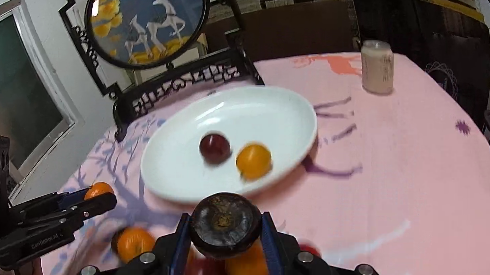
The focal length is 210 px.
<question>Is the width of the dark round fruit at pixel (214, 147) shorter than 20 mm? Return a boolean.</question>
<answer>False</answer>
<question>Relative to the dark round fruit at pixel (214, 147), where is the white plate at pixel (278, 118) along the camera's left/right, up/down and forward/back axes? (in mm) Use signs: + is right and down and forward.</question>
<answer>[+94, -50, +48]</answer>
